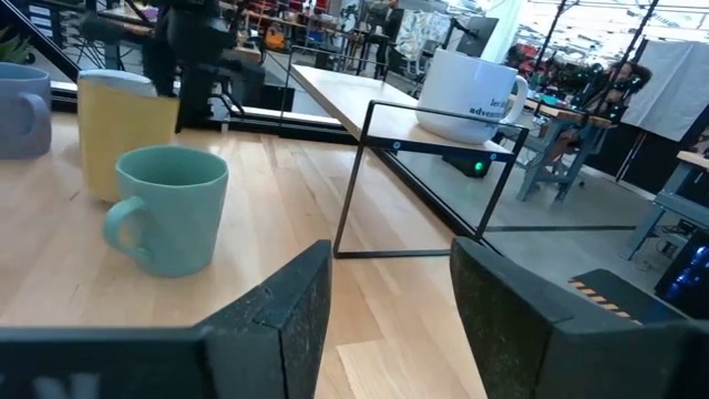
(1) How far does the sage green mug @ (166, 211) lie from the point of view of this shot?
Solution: Roughly 27.1 centimetres from the viewpoint.
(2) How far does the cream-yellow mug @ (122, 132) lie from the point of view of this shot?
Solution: Roughly 34.3 centimetres from the viewpoint.
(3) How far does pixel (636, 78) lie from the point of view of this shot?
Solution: Roughly 358.5 centimetres from the viewpoint.
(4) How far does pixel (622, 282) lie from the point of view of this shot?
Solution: Roughly 254.5 centimetres from the viewpoint.
